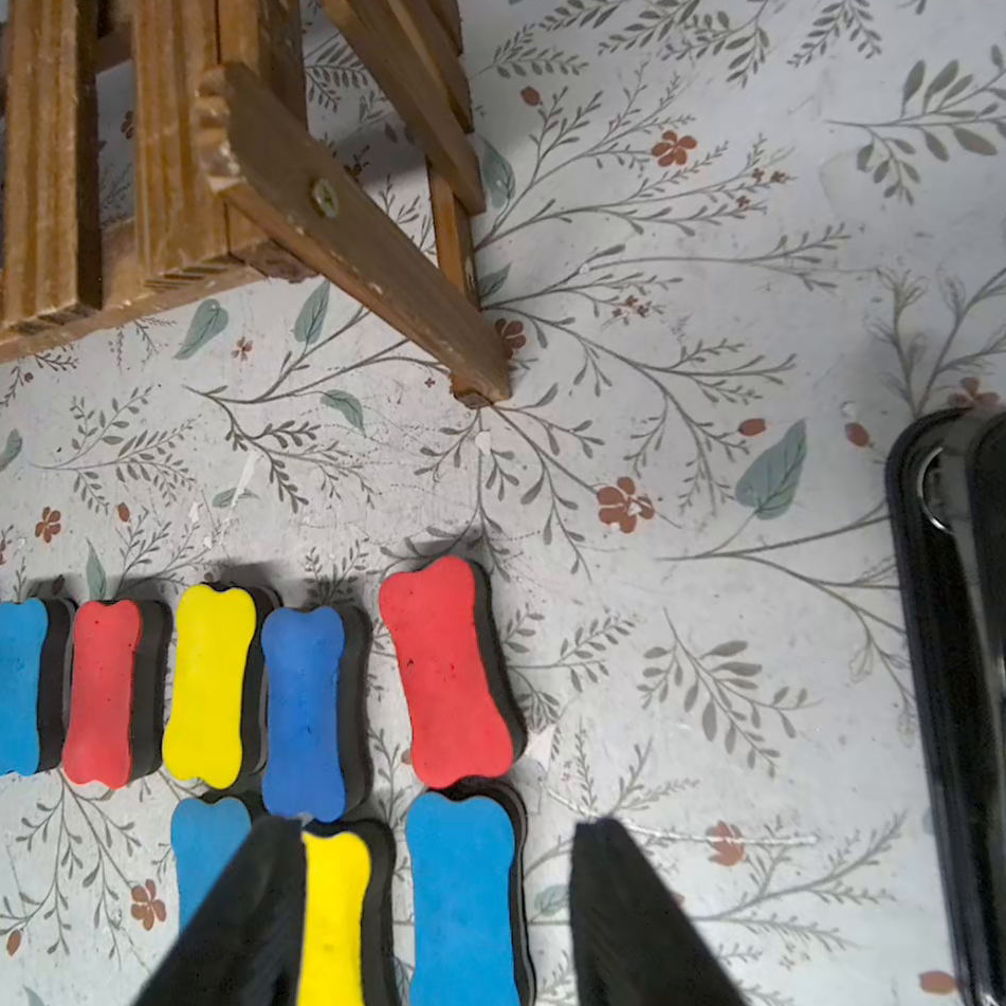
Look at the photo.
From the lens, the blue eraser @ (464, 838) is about 242mm away.
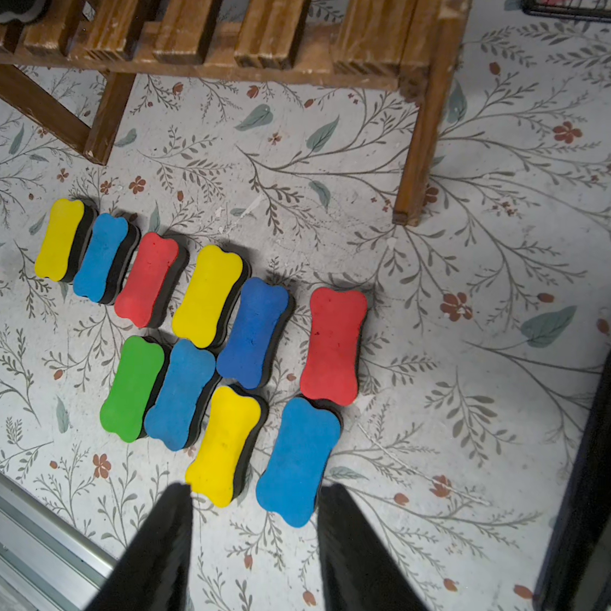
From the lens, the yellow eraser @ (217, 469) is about 254mm away.
